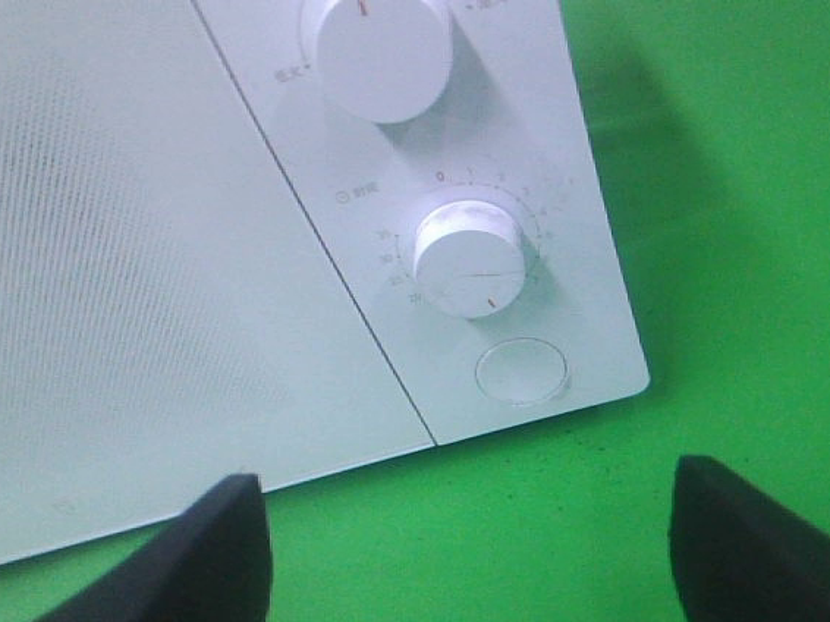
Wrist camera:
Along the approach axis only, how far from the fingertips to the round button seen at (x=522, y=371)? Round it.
0.16 m
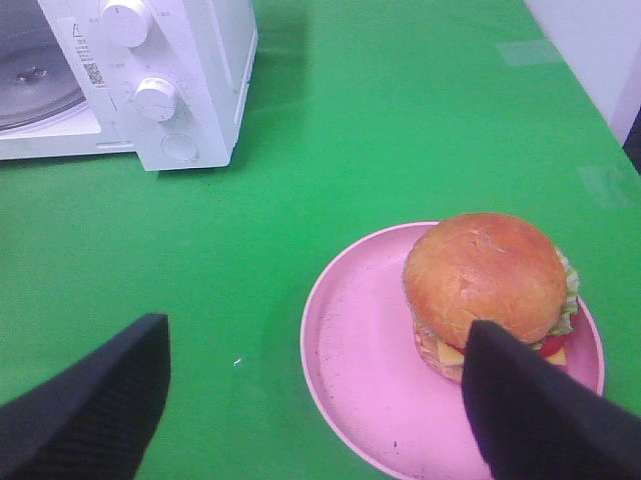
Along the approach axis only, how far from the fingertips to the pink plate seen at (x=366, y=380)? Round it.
0.19 m
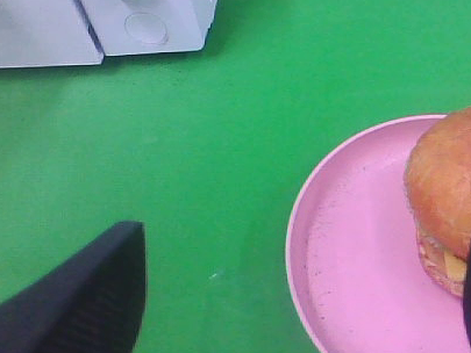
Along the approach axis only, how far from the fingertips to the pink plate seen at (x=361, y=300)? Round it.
0.19 m
